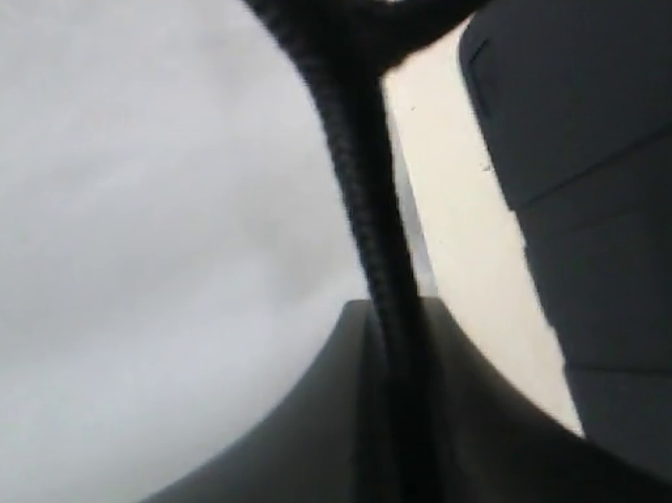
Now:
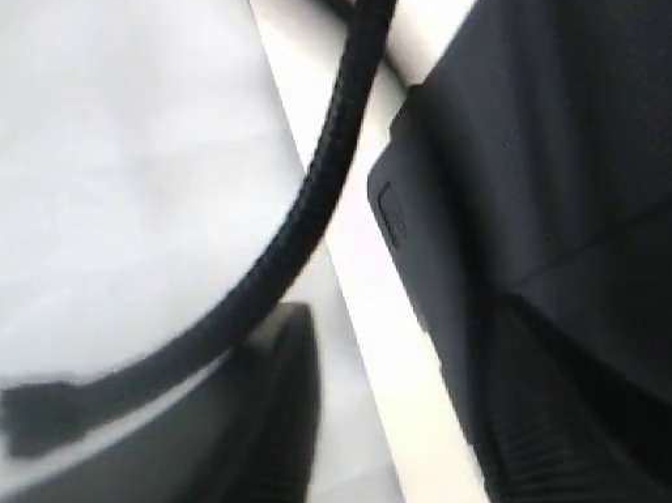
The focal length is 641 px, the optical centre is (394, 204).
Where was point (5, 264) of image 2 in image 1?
[98, 136]
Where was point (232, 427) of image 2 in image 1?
on the gripper
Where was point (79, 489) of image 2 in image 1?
on the gripper
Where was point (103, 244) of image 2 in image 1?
[190, 122]
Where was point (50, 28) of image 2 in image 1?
out of view
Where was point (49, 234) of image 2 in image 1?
[137, 109]
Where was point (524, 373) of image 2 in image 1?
on the gripper
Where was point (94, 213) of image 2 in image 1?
[180, 90]
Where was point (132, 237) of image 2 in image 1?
[217, 116]
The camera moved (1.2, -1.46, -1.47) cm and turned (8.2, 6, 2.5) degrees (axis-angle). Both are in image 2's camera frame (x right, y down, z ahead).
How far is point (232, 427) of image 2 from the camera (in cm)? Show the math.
In image 1: it moves with the camera, so can't triangulate
Estimated depth ≈ 7.4 cm
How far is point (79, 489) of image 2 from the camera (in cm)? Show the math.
In image 1: it moves with the camera, so can't triangulate
Estimated depth ≈ 6.1 cm
